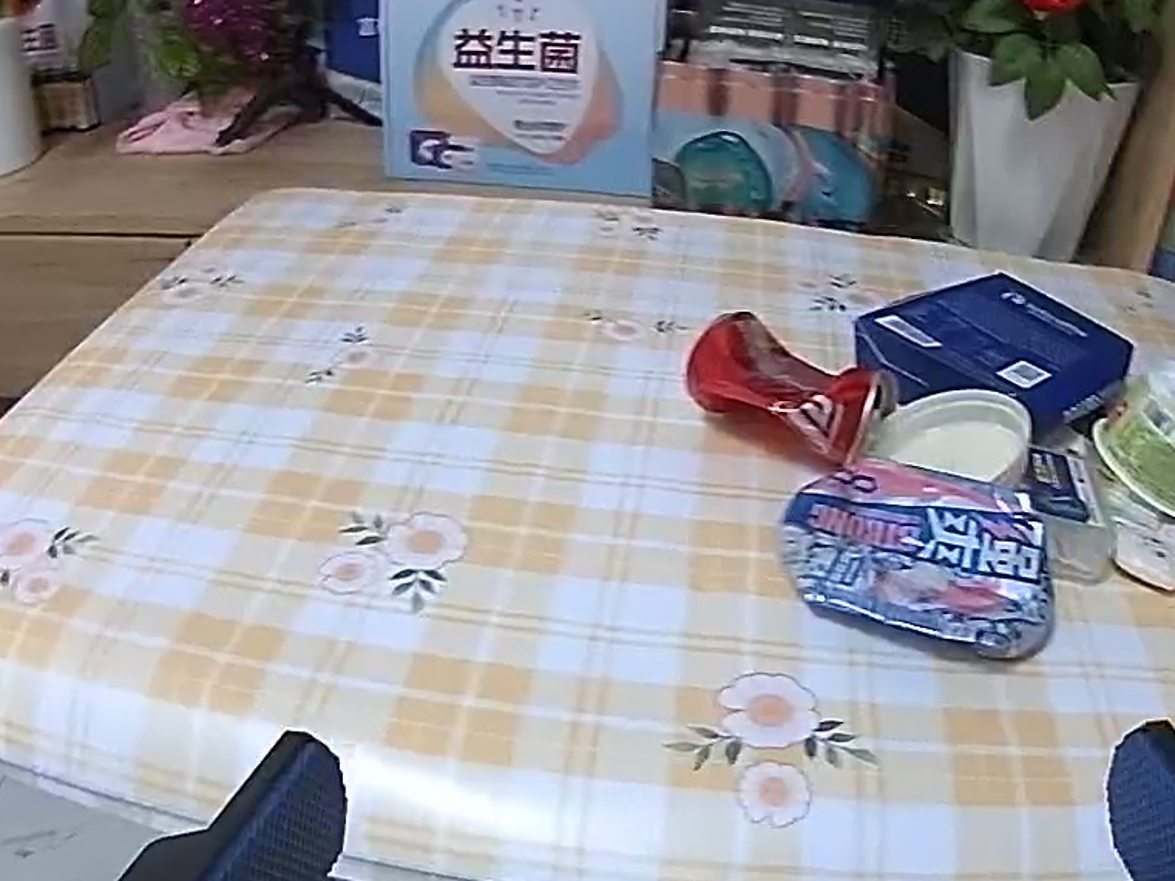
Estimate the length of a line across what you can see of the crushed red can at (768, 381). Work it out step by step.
Physical size ≈ 9.8 cm
Edge pixels: (694, 346), (869, 428)
Apparent size = √((869 - 694)² + (428 - 346)²) = 193 px
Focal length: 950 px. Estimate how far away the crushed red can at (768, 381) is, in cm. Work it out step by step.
Depth = focal length · physical size / apparent size = 950 · 9.8 / 193 = 48.2 cm
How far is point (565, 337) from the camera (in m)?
0.582
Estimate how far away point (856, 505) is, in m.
0.426
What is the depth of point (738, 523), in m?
0.451
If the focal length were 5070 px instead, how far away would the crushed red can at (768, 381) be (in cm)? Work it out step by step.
Depth = focal length · physical size / apparent size = 5070 · 9.8 / 193 = 257.4 cm
